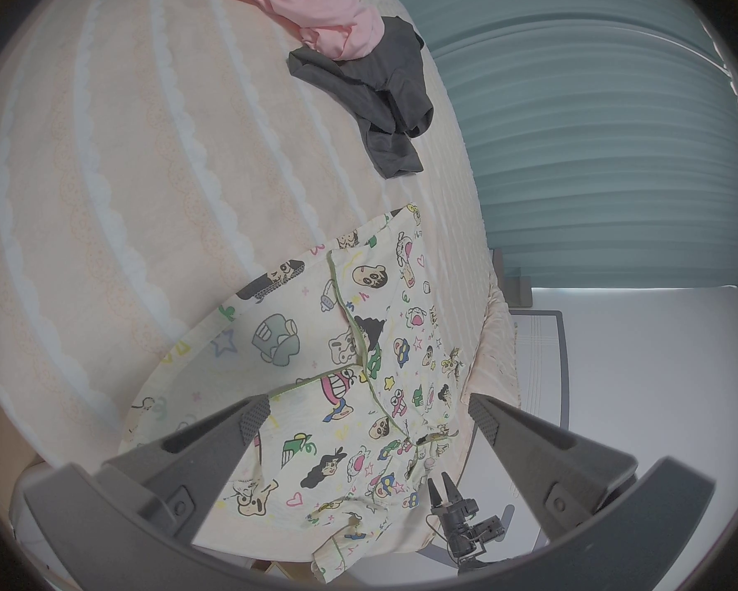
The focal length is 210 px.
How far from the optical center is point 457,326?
1.918 ft

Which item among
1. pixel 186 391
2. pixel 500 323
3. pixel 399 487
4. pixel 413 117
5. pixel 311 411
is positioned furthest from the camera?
pixel 500 323

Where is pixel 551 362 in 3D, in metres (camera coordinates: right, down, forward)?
(0.993, 0.367, 0.920)

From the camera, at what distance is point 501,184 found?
114.7 centimetres

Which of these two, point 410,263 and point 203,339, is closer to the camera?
point 203,339

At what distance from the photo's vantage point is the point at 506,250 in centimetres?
147.6

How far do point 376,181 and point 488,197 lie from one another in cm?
133.1

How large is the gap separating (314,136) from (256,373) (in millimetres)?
252

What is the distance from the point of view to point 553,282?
1338mm

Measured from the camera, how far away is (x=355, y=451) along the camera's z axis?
0.250 metres

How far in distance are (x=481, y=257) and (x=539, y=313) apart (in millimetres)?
728

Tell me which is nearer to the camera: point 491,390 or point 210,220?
point 210,220

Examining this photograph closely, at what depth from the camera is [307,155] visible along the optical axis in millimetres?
200

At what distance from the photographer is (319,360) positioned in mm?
214

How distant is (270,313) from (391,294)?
6.31 inches

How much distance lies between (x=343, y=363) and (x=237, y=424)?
0.578 ft

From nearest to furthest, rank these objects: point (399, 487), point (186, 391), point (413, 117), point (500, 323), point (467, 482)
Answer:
point (186, 391) → point (413, 117) → point (399, 487) → point (467, 482) → point (500, 323)

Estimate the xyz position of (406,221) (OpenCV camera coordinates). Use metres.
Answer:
(0.060, -0.117, 0.328)

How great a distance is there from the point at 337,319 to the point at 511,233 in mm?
1589

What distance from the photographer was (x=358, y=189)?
0.856 feet

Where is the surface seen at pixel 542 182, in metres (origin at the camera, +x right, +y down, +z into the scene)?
(1.068, -0.691, 0.995)

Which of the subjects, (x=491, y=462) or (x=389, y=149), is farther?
(x=491, y=462)

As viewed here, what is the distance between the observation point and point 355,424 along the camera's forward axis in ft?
0.821
